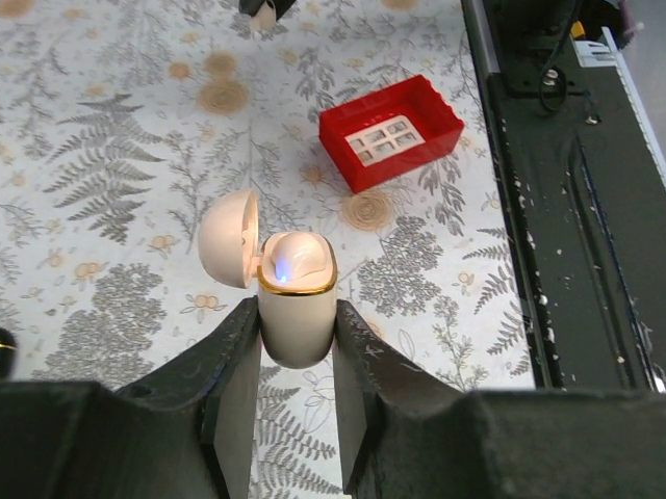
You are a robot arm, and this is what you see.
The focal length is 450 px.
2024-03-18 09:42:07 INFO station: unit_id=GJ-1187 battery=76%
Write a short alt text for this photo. A gripper holds an open cream case with a gold rim above a surface with a fern and leaf pattern.
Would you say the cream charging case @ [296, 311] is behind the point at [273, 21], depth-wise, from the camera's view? no
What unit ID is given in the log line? GJ-1187
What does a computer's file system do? It organises how files are stored and found.
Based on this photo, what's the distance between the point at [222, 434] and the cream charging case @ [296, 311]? about 4.4 cm
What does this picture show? Black gripper fingers hold a small cream case with its lid open over a botanical-patterned surface, with a red open-topped box nearby and a dark metal structure on the right.
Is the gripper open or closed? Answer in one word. Closed
